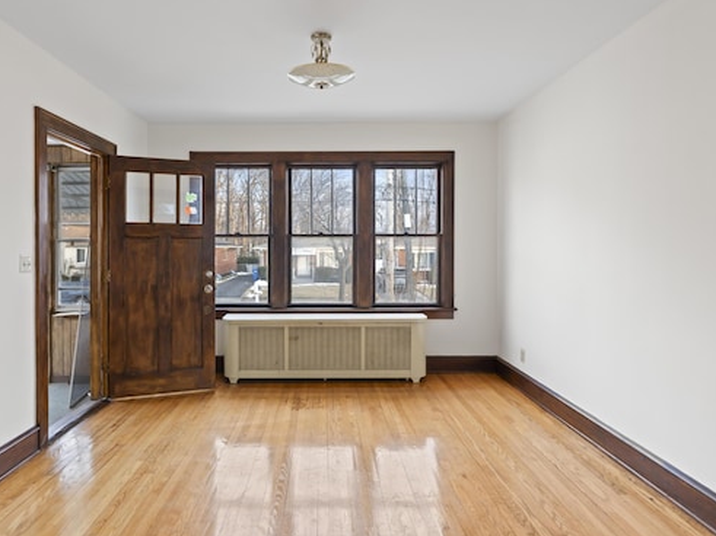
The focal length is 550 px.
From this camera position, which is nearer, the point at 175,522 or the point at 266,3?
the point at 175,522

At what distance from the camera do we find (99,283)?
458 cm

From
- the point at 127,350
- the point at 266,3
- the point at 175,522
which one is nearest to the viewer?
the point at 175,522

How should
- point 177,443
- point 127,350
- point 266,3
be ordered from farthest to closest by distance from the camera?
1. point 127,350
2. point 177,443
3. point 266,3

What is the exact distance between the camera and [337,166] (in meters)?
5.86

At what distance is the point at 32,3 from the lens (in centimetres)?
290

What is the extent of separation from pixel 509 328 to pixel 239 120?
3.37 meters

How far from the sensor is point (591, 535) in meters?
2.53

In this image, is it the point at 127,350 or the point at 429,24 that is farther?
the point at 127,350

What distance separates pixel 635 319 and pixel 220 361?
3.91 m

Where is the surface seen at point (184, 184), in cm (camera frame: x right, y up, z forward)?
(-159, 76, 498)

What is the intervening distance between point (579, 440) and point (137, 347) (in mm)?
3536

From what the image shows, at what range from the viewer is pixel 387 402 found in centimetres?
470

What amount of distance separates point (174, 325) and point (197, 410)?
837mm

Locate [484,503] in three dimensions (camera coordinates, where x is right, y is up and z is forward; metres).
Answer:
(0.64, -1.19, 2.82)

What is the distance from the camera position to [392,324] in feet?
17.7

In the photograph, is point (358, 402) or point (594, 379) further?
point (358, 402)

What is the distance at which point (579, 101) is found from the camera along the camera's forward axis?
4041 millimetres

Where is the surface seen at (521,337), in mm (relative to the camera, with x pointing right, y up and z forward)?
(1501, -643, 5227)

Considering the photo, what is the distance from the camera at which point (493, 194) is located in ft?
19.3

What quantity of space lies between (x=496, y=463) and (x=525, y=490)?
368mm

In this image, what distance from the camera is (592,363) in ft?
12.6

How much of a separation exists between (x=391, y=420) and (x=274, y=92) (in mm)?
2795
